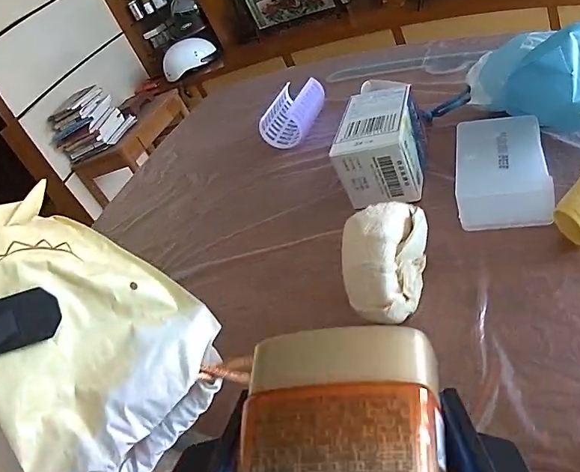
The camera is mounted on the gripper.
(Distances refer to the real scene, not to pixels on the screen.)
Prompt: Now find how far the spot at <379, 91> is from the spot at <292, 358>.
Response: 258 mm

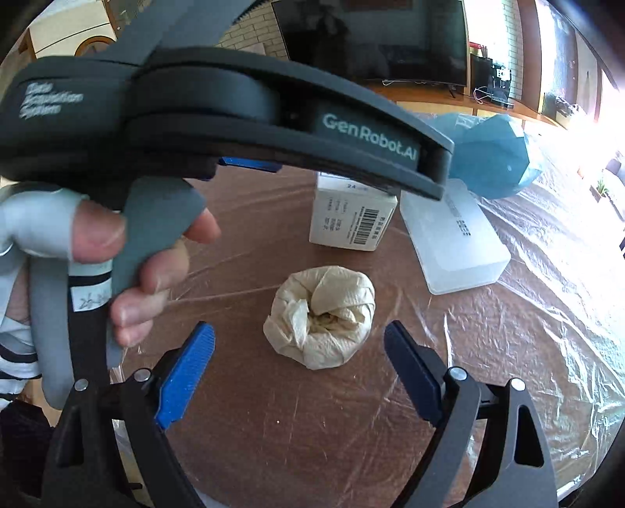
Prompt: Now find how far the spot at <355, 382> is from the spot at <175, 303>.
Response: 153 mm

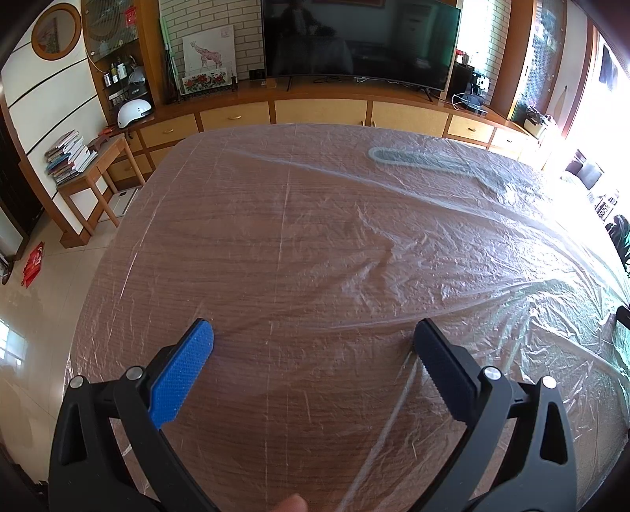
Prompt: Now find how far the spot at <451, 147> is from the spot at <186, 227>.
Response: 287 mm

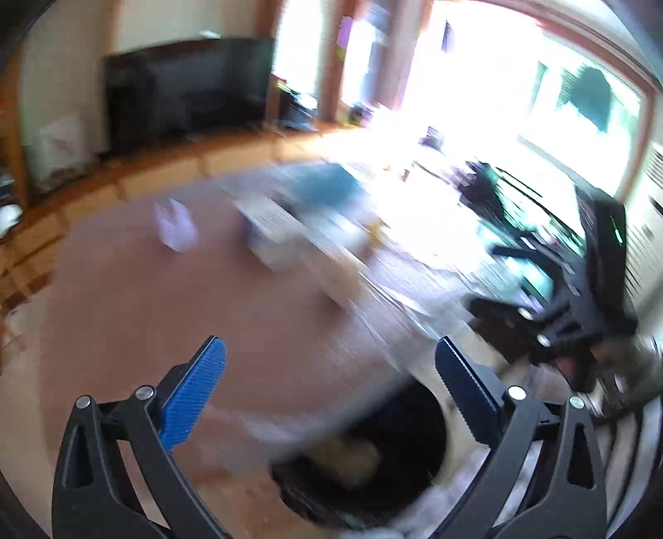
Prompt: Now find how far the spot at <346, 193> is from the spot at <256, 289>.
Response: 179 mm

